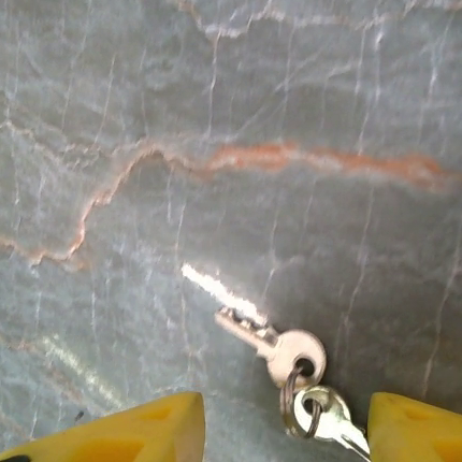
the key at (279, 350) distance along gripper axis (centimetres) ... 1.2
